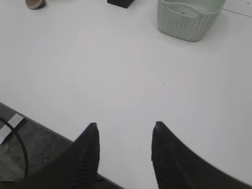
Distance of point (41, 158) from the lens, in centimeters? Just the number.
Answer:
100.5
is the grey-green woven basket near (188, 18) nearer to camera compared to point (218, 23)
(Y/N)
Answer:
Y.
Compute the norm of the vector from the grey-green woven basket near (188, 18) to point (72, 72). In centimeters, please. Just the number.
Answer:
29.4
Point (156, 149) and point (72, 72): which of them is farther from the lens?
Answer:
point (72, 72)
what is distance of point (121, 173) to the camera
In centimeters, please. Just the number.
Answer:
31.1
